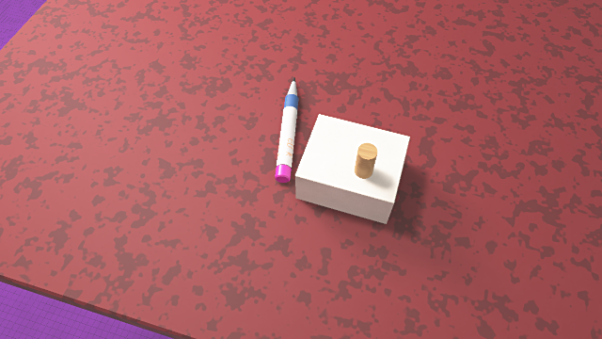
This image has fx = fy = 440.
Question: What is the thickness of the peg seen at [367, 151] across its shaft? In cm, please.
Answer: 1.5 cm

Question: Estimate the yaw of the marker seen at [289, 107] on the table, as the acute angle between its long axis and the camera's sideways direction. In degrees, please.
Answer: 85 deg

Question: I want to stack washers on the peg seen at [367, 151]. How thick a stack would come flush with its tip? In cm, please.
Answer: 2.8 cm

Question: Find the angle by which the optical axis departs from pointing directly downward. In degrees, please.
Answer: 32 deg

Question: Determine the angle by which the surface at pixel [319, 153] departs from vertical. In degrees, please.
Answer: 90 deg

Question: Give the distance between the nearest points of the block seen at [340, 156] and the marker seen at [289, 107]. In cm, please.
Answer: 1.0 cm

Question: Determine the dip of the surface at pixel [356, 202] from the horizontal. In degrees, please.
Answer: 90 deg

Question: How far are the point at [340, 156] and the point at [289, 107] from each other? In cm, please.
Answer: 8.7 cm

